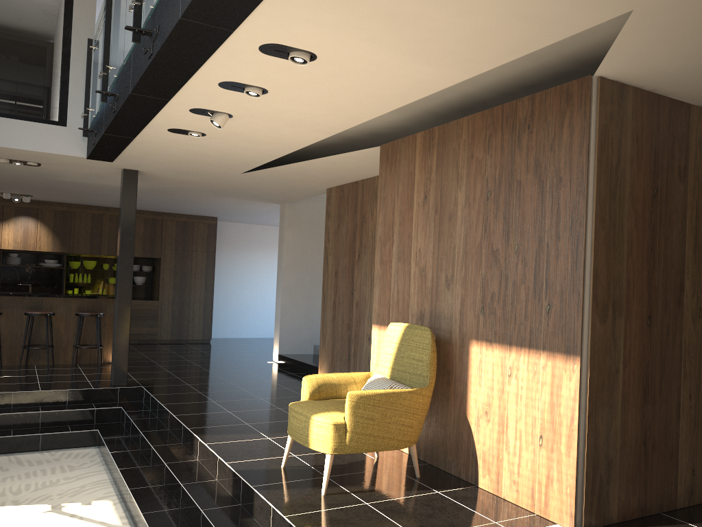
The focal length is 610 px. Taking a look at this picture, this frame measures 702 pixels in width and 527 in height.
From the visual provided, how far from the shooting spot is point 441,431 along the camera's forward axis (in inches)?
184

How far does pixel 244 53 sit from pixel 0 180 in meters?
7.17

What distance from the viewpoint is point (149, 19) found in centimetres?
353

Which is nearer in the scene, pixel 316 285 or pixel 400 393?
pixel 400 393

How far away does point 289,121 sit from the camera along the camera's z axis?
16.4 ft

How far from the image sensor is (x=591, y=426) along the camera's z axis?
3.60 meters

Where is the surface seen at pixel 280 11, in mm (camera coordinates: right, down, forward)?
(-341, -1261, 2946)

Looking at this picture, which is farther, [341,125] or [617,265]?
[341,125]

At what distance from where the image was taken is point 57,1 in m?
23.8

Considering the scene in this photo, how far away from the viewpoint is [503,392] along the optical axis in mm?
4107

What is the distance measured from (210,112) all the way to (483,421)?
3125 mm

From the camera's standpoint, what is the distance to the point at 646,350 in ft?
12.6

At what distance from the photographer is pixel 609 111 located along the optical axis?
12.0 ft

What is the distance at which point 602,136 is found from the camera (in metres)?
3.64

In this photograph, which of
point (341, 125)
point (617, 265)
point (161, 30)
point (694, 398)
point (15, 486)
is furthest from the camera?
point (15, 486)

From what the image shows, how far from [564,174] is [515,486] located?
2.02 metres

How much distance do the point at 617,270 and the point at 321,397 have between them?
229cm

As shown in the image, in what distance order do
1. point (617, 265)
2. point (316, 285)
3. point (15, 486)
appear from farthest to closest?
point (316, 285) > point (15, 486) > point (617, 265)

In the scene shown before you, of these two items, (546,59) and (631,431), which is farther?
(546,59)

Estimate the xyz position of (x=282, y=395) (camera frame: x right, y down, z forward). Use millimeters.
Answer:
(-827, 1499, 7370)

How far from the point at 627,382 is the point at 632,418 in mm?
235

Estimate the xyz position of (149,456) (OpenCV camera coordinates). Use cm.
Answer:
(-188, 172, 567)

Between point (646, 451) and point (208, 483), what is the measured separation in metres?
3.10
